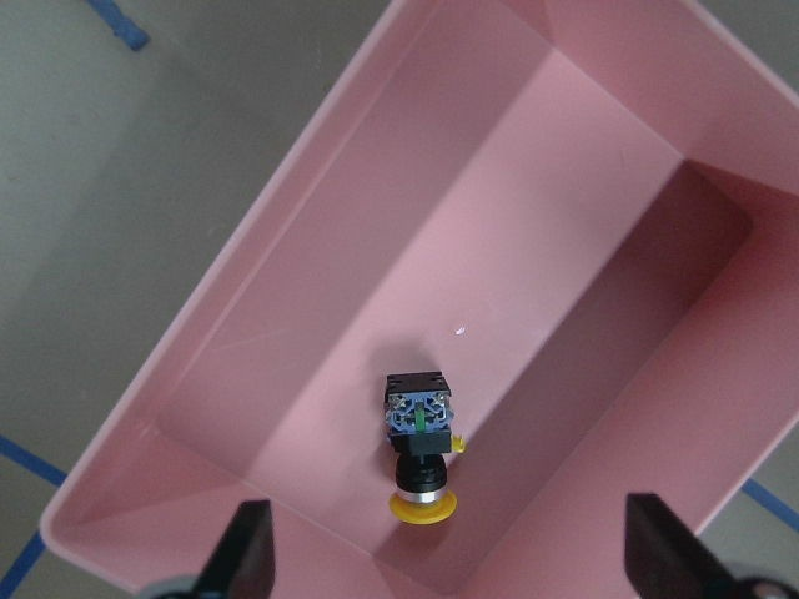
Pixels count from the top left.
If I wanted my jaws lined up with the pink bin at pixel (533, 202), how far would I slide sideways, in cm? Answer: right 5.9
Tell me the up/down offset of the pink bin relative to the end effector's line of sight in the wrist image. (in cm) Answer: up 9.5
Camera distance of the pink bin, in cm? Answer: 31.9
